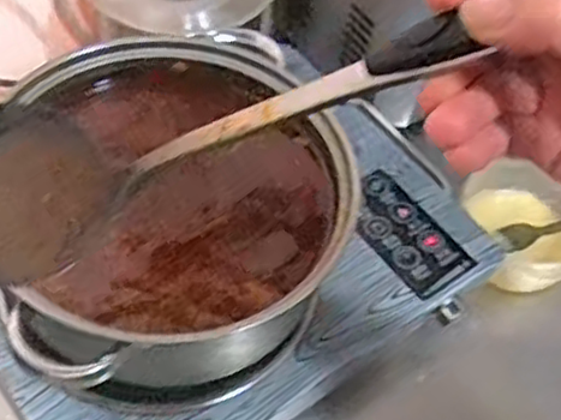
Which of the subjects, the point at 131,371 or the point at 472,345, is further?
the point at 472,345

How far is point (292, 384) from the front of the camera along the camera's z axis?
55.1cm

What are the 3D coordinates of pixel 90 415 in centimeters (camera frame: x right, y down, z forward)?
(-12.4, 13.5, 51.5)

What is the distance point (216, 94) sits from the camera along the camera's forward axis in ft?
1.85

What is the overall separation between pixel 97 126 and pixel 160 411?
0.19 meters

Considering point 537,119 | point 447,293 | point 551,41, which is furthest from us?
point 447,293

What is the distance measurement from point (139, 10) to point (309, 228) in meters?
0.32

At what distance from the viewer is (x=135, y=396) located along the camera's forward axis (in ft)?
1.67

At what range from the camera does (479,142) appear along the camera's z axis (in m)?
0.29

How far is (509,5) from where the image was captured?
10.35 inches

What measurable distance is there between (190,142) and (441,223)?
336mm

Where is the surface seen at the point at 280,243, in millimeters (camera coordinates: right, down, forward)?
(0, 21, 496)

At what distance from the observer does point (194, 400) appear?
0.52m

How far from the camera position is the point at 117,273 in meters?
0.47

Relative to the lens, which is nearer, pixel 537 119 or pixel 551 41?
pixel 551 41

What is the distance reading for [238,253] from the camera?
0.48 m

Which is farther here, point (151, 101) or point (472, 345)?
point (472, 345)

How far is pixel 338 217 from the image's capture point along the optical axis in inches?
19.88

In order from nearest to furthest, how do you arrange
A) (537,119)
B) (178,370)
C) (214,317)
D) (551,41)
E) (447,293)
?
1. (551,41)
2. (537,119)
3. (214,317)
4. (178,370)
5. (447,293)

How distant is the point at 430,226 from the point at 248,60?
0.632 feet

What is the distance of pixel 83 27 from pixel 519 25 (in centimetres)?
57.4

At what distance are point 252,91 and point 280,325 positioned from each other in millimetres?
163

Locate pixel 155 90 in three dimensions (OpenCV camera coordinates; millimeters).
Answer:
(-88, -83, 564)
